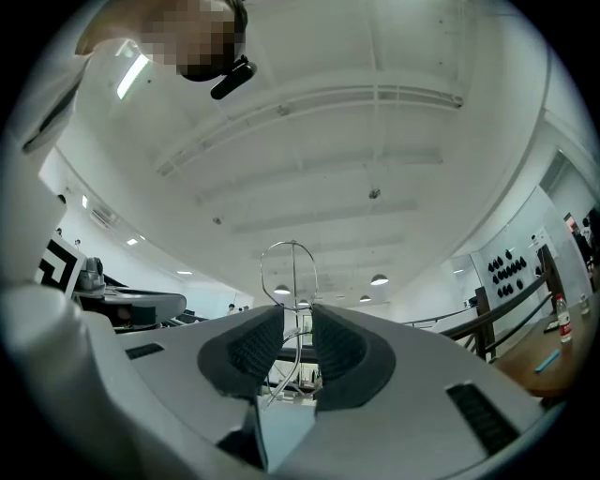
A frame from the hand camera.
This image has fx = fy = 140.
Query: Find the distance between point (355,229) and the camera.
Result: about 3.892 m
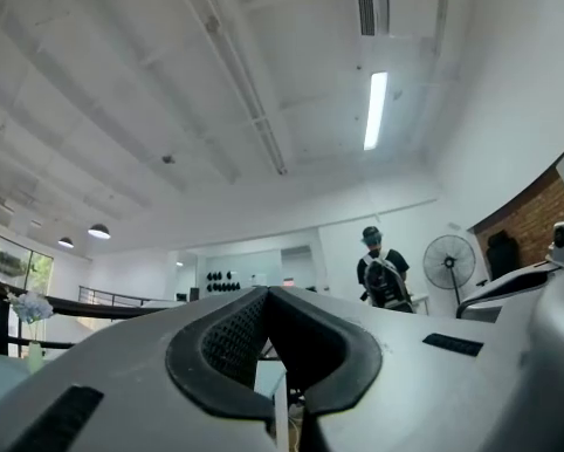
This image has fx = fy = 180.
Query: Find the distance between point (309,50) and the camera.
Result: about 1.517 m
